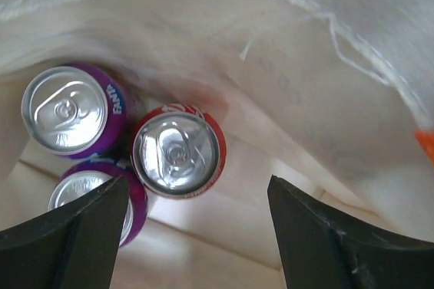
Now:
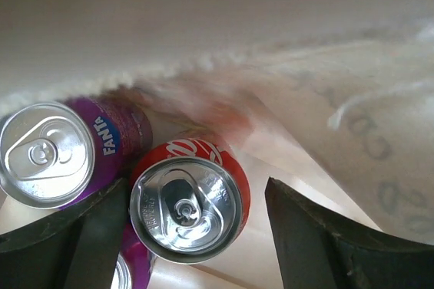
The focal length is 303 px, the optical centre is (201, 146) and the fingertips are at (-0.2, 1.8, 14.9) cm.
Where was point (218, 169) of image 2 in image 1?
[202, 122]
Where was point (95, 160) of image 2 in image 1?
[107, 116]
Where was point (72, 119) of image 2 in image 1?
[90, 84]
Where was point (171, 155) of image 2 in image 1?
[166, 112]
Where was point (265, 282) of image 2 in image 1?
[241, 246]
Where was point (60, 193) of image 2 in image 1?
[77, 143]
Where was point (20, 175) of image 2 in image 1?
[46, 126]
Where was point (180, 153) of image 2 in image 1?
[173, 111]
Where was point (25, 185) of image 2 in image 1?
[50, 135]
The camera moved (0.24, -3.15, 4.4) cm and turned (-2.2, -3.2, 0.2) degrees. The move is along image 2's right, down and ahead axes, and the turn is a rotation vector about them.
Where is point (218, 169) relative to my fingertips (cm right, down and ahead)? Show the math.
Same point in image 1: (202, 122)
Lens distortion: small
With the camera's turn undone = (202, 122) rotated by (2.2, 3.2, -0.2) degrees = (219, 110)
Parallax in y = 110 - 169 = -59 px
Pixels from centre = 110 - 146 = -36 px
Depth = (focal length * move down - pixels from centre * move ahead) / parallax = (303 * (-3.15) - (-36) * 4.4) / (-59) = (-954.45 - (-158.4)) / (-59) = -796.05 / (-59) = 13.5 cm
Right of the camera = (x - centre x) * depth / focal length = (218 - 201) * 13.5 / 303 = 0.8 cm
Down from the camera = (y - centre y) * depth / focal length = (169 - 146) * 13.5 / 303 = 1.0 cm
Offset = (right, down, depth) - fingertips = (0.8, 1.0, 13.5) - (-0.2, 1.8, 14.9) = (1.0, -0.8, -1.4) cm
Between the fingers? maybe
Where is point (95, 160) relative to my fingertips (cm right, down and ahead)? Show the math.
Same point in image 1: (107, 116)
Lens distortion: small
With the camera's turn undone = (107, 116) rotated by (2.2, 3.2, -0.2) degrees = (125, 105)
Parallax in y = 105 - 160 = -55 px
Pixels from centre = 105 - 146 = -41 px
Depth = (focal length * move down - pixels from centre * move ahead) / parallax = (303 * (-3.15) - (-41) * 4.4) / (-55) = (-954.45 - (-180.4)) / (-55) = -774.05 / (-55) = 14.1 cm
Right of the camera = (x - centre x) * depth / focal length = (95 - 201) * 14.1 / 303 = -4.9 cm
Down from the camera = (y - centre y) * depth / focal length = (160 - 146) * 14.1 / 303 = 0.7 cm
Offset = (right, down, depth) - fingertips = (-4.9, 0.7, 14.1) - (-0.2, 1.8, 14.9) = (-4.7, -1.1, -0.8) cm
Between the fingers? maybe
